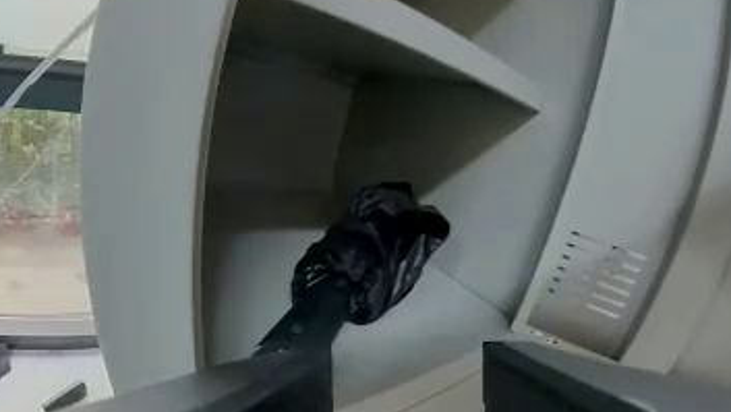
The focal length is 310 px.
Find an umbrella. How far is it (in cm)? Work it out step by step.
Location: (373, 251)
Edge pixels: (308, 248), (381, 315)
Apparent size = sqrt((381 - 308)**2 + (315 - 248)**2) = 99 px
True size ~ 7.2 cm
Depth = focal length * true size / apparent size = 310 * 7.2 / 99 = 22.5 cm
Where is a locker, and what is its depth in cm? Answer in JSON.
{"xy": [160, 83], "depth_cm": 6.2}
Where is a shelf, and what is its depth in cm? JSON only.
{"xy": [377, 36], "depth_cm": 15.6}
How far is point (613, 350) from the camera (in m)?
0.218
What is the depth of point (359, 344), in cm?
19.9
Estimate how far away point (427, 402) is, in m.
0.195
